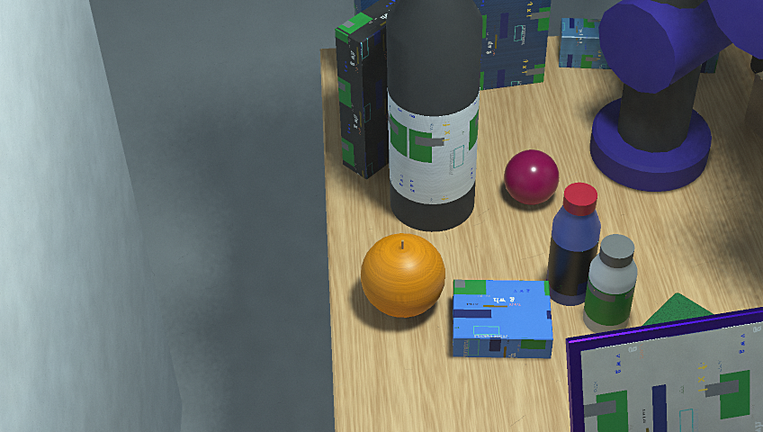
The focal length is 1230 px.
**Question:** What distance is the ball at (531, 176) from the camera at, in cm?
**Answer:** 123.9

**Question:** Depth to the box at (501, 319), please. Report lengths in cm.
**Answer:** 113.5

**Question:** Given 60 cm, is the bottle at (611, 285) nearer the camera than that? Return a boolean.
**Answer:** False

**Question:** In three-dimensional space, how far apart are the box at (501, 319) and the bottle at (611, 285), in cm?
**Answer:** 10.5

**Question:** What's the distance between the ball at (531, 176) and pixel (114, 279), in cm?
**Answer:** 53.8

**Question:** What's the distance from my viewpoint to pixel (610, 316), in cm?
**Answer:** 113.4

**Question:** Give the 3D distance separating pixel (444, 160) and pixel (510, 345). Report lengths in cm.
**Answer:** 19.0

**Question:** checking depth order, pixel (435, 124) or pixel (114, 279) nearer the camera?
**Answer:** pixel (435, 124)

